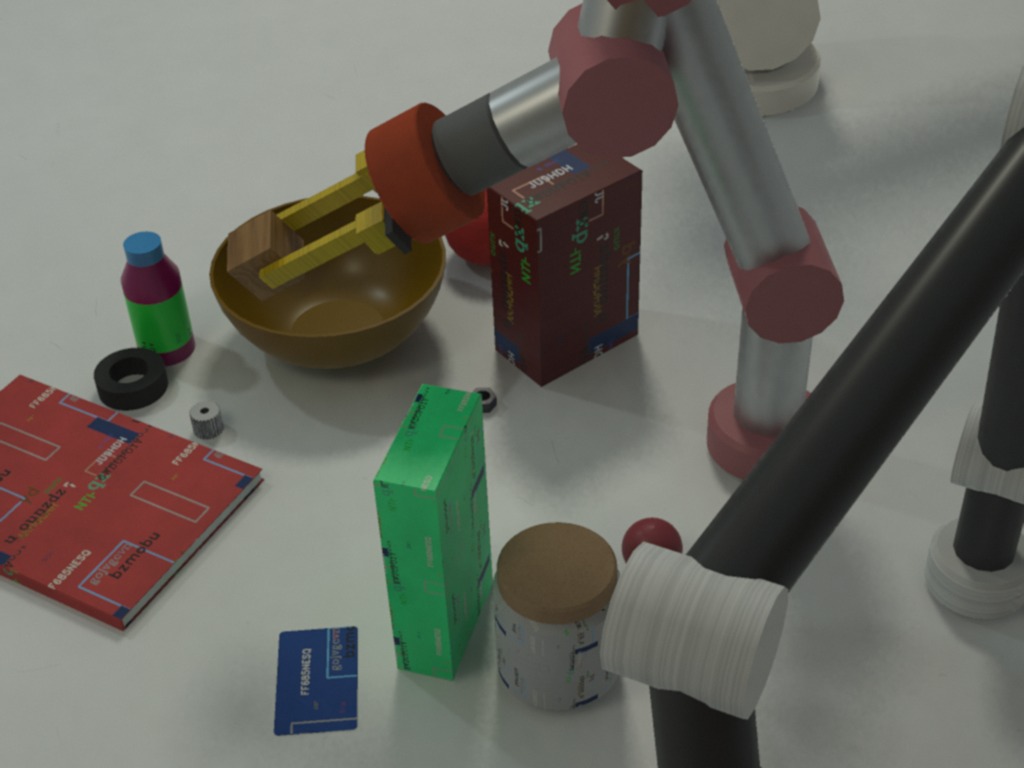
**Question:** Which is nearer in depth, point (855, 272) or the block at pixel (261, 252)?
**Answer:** The block at pixel (261, 252) sits closer.

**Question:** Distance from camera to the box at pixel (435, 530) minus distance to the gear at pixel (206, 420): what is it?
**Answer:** That's about -26.7cm.

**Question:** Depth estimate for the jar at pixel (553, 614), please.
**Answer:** Depth: 93.2cm.

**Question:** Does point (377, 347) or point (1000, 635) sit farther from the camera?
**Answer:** Farther: point (377, 347)

